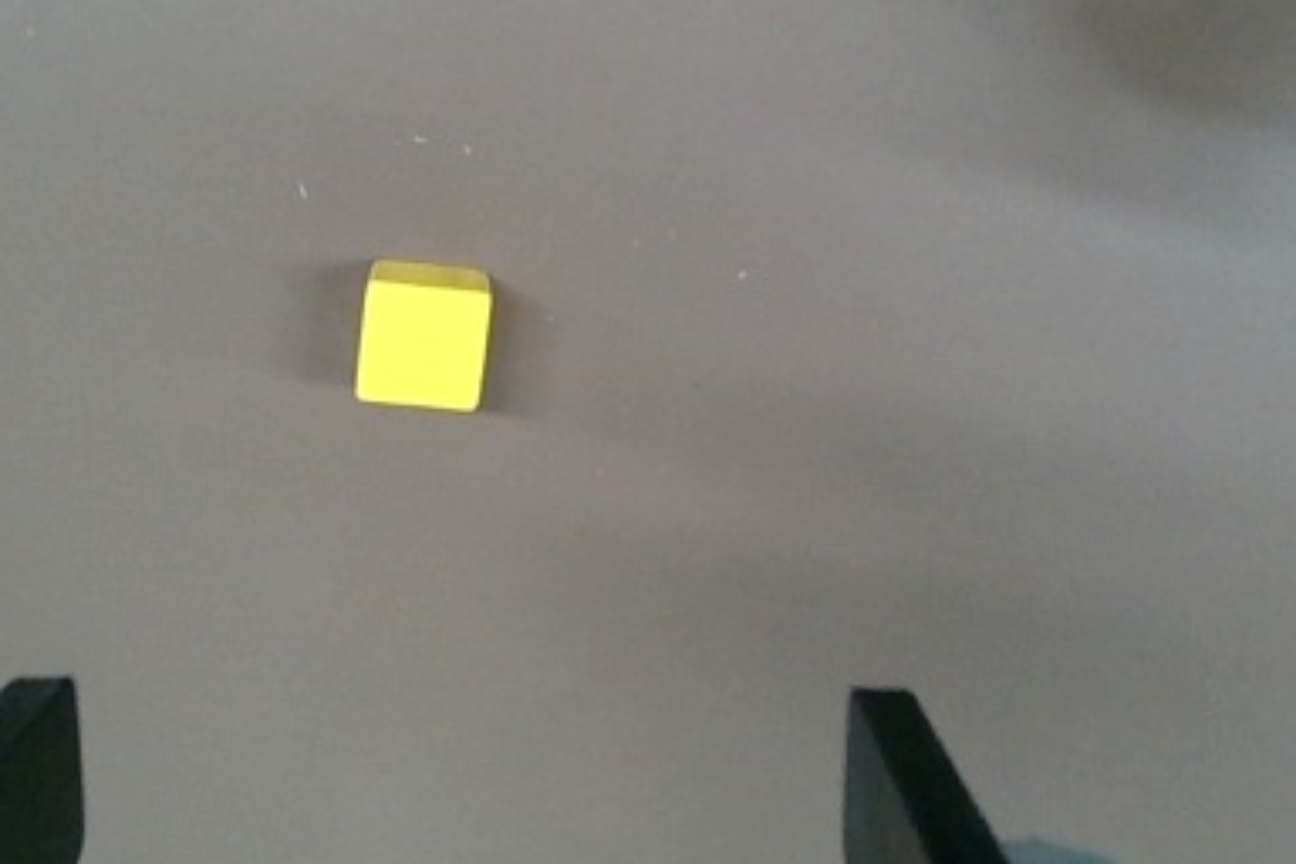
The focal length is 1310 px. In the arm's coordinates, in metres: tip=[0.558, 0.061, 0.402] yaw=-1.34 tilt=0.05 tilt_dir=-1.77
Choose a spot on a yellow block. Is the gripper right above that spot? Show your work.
Yellow block: pixel (430, 315)
Going straight down, the gripper lands at: (488, 257)
Error right in the image ≈ -0.023 m
Error up in the image ≈ -0.016 m
Image right, in the arm's axes = (cos(yaw), sin(yaw)) = (cos(-1.34), sin(-1.34)) = (0.229, -0.973)
Image up, in the arm's axes = (-sin(yaw), cos(yaw)) = (0.973, 0.229)
Move = error right × image right + error up × image up = -0.023 × (0.229, -0.973) + (-0.016) × (0.973, 0.229) = (-0.021, 0.019) m
Target = tip + move = (0.558, 0.061) + (-0.021, 0.019) = (0.537, 0.080) m
Length of the move = √((-0.021)² + 0.019²) = 0.028 m
Lined up (within 0.02 m)? 0.028 ≥ 0.02, so no
